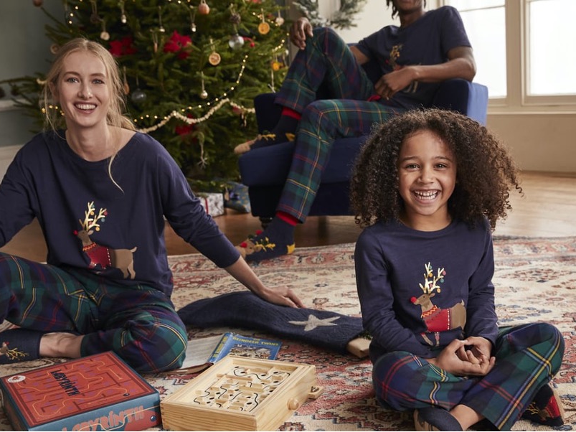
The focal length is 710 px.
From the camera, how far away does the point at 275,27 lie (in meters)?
4.48

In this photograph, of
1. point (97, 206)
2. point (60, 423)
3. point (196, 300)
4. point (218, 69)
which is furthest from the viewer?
point (218, 69)

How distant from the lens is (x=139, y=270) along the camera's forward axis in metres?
1.79

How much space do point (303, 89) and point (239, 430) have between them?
202 centimetres

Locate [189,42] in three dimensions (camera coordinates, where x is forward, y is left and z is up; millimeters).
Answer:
(3960, 550, 963)

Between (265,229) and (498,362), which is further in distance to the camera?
(265,229)

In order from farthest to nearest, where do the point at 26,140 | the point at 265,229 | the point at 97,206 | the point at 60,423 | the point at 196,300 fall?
the point at 26,140, the point at 265,229, the point at 196,300, the point at 97,206, the point at 60,423

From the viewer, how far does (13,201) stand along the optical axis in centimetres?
175

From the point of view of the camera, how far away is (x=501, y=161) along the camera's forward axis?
4.77ft

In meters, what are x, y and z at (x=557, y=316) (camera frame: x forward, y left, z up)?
(1.91, -0.73, -0.27)

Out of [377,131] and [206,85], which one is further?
[206,85]

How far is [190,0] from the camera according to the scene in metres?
4.03

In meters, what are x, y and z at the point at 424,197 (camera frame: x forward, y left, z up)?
(1.38, -0.27, 0.04)

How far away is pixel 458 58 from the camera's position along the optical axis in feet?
9.14

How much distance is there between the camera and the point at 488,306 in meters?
1.44

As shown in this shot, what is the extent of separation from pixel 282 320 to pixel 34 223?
2.80m

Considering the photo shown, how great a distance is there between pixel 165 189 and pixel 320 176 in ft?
3.75

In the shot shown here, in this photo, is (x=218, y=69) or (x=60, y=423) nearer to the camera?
(x=60, y=423)

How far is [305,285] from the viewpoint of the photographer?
240 centimetres

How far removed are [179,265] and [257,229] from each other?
0.80 metres

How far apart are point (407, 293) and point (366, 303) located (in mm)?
85

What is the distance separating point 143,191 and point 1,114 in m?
3.34

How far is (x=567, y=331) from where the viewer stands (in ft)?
5.89
